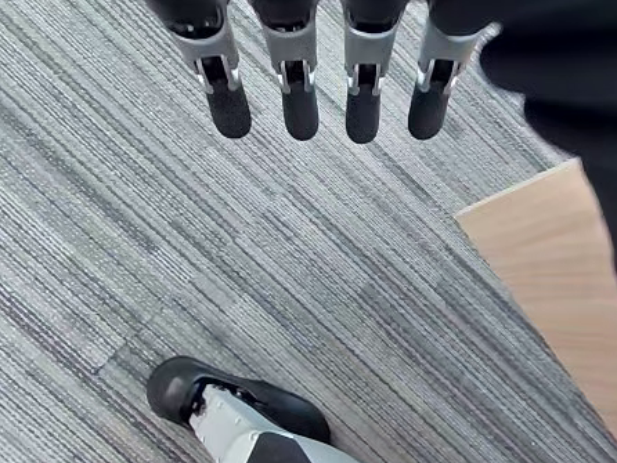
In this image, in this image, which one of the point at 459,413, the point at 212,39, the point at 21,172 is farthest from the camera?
the point at 459,413

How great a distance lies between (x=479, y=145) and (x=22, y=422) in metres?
0.631

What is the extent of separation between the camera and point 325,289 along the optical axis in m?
0.509

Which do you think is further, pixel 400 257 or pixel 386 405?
pixel 400 257

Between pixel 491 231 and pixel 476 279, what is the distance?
11.6cm

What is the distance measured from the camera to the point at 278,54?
136 millimetres

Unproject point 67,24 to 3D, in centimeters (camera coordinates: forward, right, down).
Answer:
(50.3, -27.7, -24.1)

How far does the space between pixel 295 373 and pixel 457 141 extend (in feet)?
1.302

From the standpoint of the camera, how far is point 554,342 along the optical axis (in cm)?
49.3

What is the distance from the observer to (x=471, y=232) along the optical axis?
0.501m

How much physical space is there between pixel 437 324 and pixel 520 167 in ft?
0.947

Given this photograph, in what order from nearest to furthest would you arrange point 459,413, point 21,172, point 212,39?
point 212,39
point 21,172
point 459,413

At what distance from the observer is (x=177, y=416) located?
1.349 feet

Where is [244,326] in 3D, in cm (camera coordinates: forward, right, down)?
(47.8, -6.9, 10.4)

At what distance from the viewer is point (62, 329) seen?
1.448ft

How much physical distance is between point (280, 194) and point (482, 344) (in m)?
0.327

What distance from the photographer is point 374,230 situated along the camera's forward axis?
54.1 cm

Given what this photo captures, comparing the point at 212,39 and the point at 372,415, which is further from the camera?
the point at 372,415

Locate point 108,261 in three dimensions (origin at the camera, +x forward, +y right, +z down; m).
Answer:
(0.463, -0.205, 0.030)

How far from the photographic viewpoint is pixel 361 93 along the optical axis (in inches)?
6.15

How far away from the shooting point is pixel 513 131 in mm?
638

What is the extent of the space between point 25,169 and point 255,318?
0.284 m
